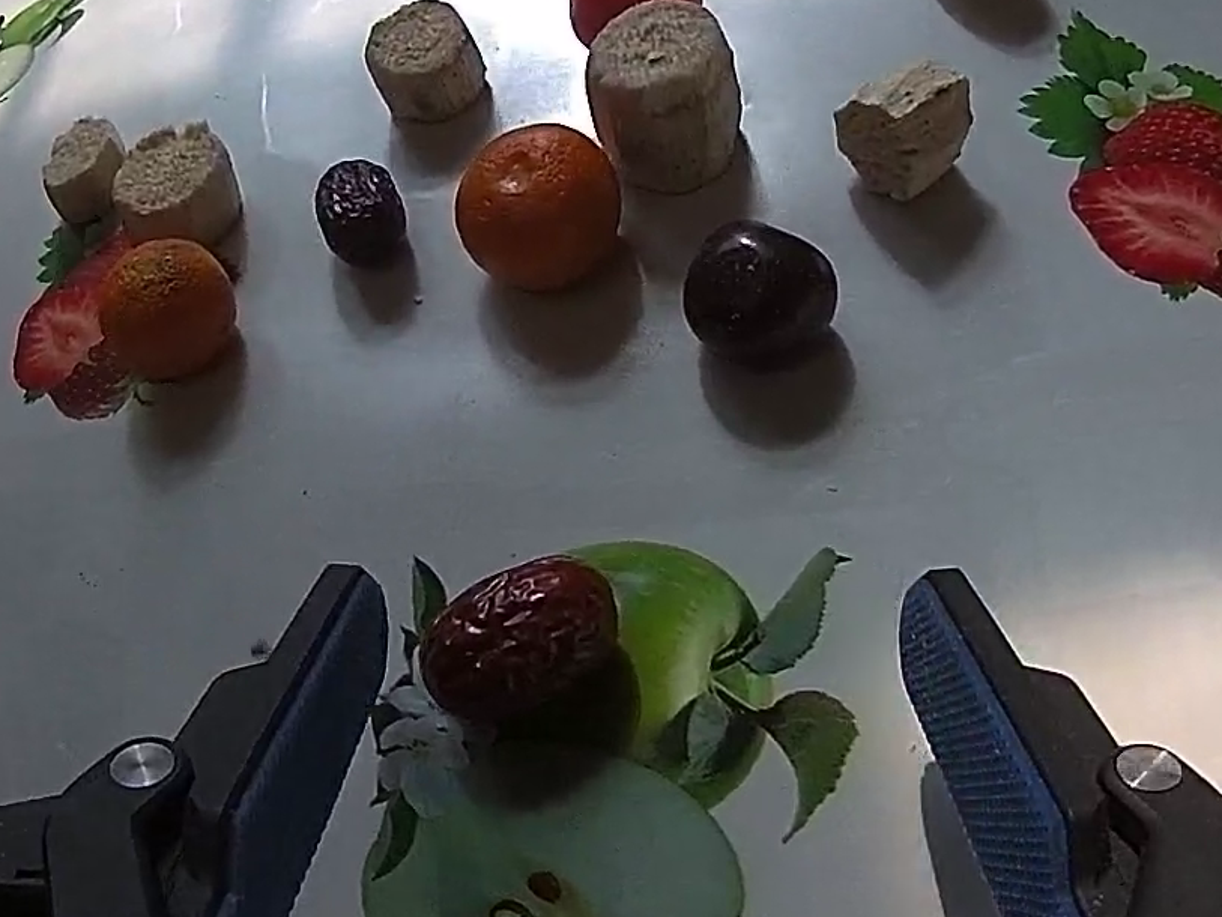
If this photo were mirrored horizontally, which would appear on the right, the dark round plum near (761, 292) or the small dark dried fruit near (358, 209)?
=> the small dark dried fruit
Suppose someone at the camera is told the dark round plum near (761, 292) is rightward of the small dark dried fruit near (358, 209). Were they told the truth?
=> yes
